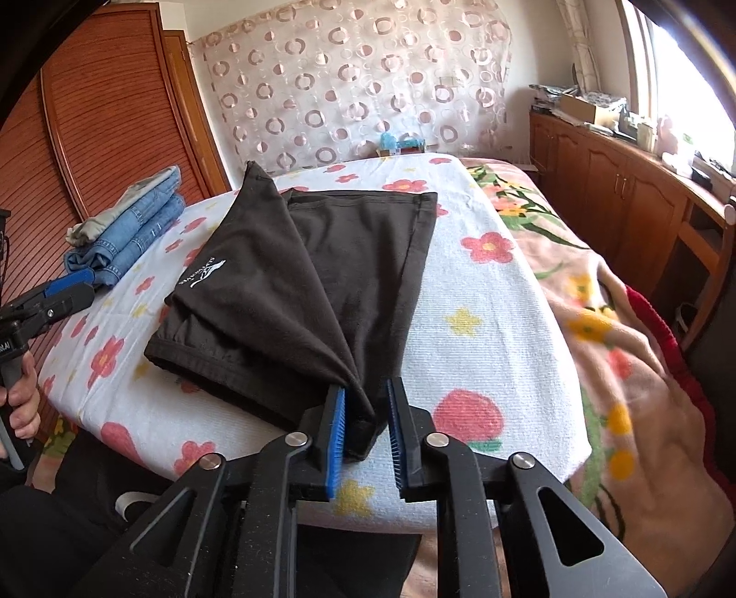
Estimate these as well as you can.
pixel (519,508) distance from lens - 54 millimetres
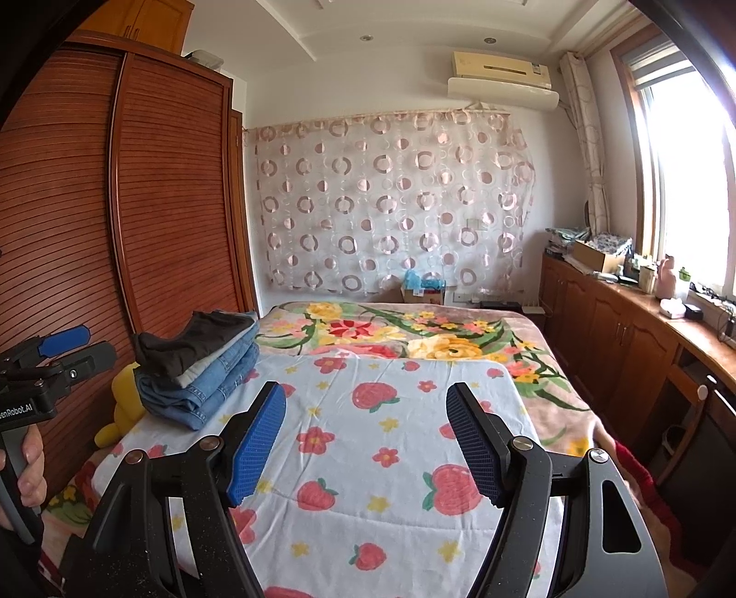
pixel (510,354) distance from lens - 1046 millimetres
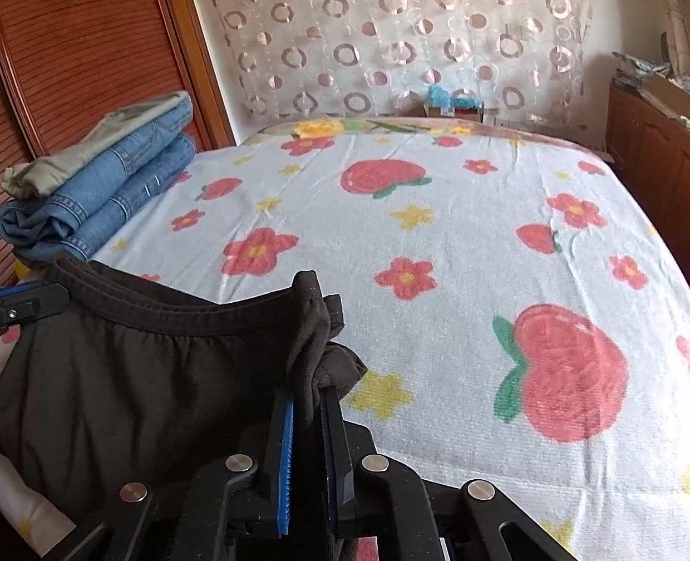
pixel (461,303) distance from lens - 186 millimetres
